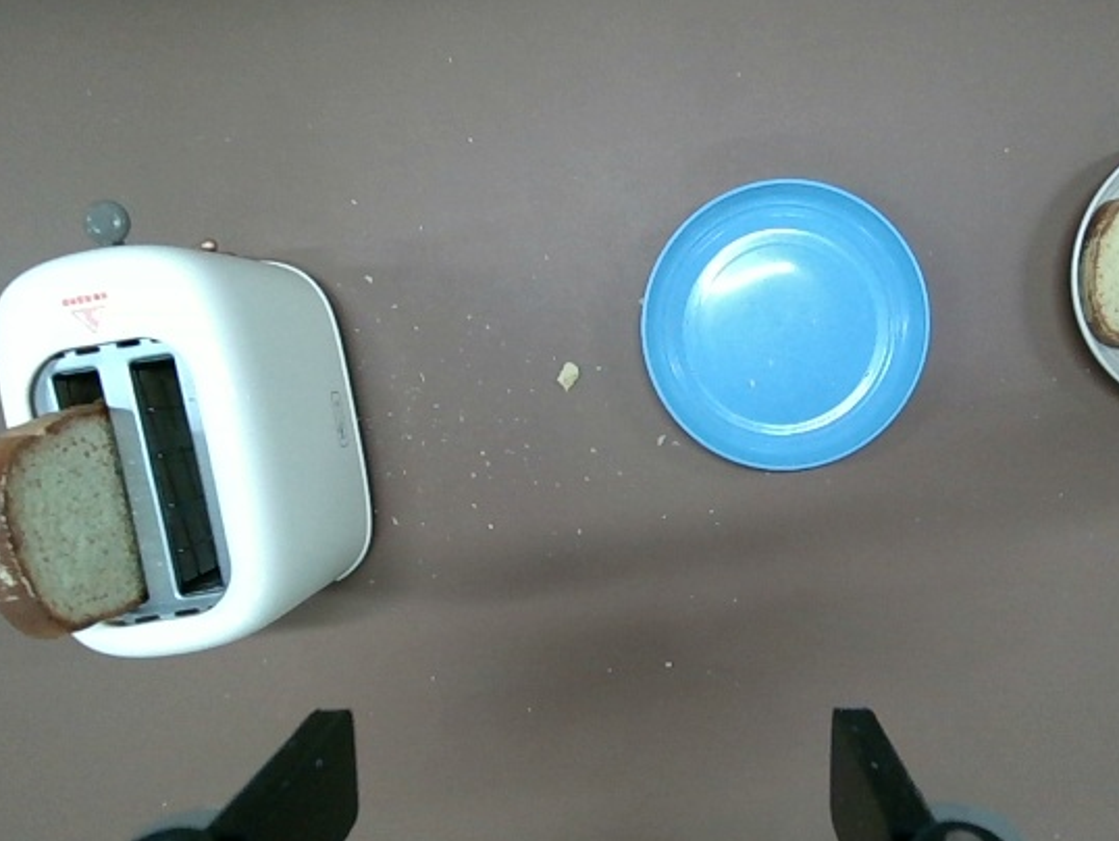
[INFO] the blue plate physical width: 0.20 metres.
[INFO] point-to-point distance the slice at (55, 538)–the toaster at (213, 350): 0.11 metres.
